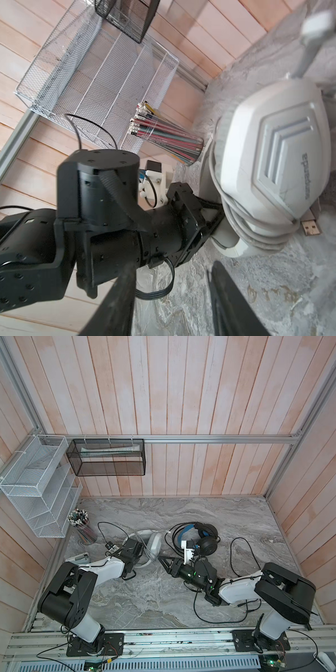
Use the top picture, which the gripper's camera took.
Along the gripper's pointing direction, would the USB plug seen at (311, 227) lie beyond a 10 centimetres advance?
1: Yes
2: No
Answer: 2
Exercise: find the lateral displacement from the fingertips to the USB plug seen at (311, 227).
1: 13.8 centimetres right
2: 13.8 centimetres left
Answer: 1
